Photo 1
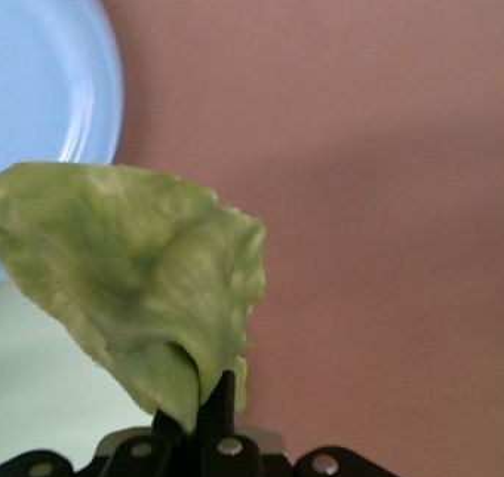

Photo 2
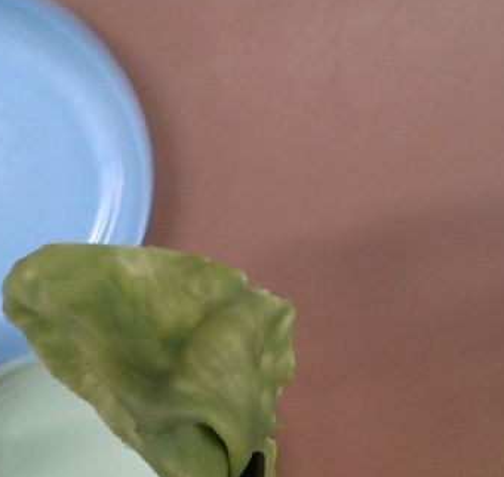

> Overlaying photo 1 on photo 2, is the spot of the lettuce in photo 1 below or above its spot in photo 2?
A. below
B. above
B
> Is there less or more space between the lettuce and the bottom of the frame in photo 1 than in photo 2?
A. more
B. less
A
